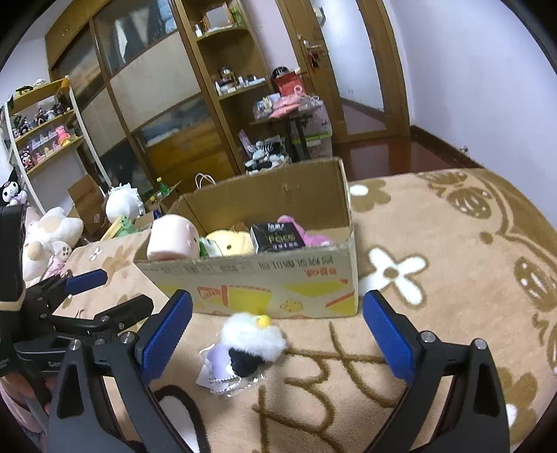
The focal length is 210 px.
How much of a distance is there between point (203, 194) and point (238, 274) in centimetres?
17.4

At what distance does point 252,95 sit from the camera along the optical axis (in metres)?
1.224

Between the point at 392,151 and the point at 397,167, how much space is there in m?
0.294

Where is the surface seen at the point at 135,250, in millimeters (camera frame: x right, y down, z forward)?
(-371, 49, 469)

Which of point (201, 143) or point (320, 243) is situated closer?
point (320, 243)

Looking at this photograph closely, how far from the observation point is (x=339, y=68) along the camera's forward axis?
4.441 ft

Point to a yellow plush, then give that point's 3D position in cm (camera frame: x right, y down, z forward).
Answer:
(232, 242), at (-5.9, 1.5, 27.4)

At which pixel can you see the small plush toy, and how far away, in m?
(252, 343), 0.169 m

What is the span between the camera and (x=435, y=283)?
0.183m

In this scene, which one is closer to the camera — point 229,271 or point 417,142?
point 229,271

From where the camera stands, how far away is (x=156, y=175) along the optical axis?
56.31 inches

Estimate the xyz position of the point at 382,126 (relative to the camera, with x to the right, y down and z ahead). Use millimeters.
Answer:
(969, -974, 1662)

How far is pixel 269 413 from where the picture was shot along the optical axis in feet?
0.477

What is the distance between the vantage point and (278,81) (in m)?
1.319

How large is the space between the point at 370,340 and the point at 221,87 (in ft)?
4.498

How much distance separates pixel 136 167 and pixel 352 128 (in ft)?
6.205

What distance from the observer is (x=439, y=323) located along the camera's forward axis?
0.151 metres

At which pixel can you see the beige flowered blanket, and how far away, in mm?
[434, 279], 186 mm

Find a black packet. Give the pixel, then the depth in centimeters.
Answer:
(279, 237), 20.8 centimeters

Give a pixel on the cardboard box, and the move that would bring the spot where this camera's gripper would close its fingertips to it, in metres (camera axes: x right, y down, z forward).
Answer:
(265, 282), offset (-0.012, 0.007, 0.051)

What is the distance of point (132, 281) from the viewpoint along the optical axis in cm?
37.0

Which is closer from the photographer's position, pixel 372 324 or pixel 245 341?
pixel 372 324
